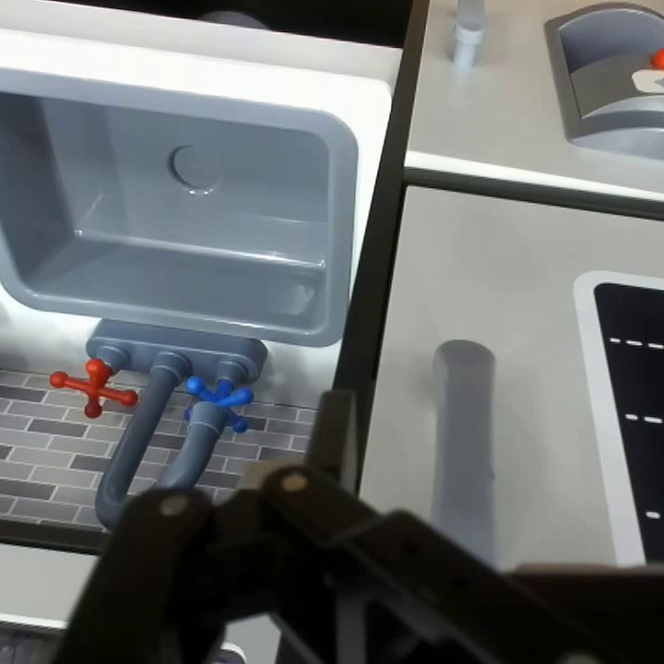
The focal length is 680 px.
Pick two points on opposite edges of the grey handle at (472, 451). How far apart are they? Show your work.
Real span ≈ 1.5 cm
Opposite edges: (436, 451), (492, 451)
Apparent span = 492 − 436 = 56 px
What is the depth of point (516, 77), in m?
0.417
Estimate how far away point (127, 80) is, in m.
0.380
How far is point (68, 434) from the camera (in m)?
0.527
